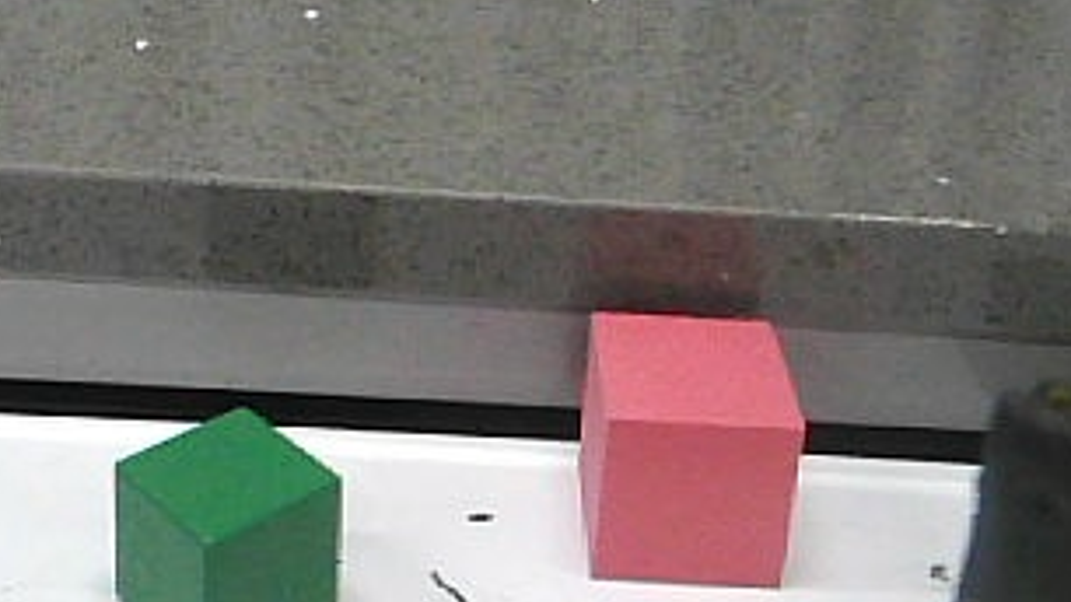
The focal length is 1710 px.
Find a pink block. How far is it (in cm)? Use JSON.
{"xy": [694, 428], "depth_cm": 51.1}
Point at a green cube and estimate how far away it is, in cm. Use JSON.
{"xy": [229, 516], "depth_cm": 47.7}
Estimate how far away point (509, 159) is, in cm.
58.8
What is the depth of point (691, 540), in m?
0.528
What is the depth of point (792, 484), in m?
0.519
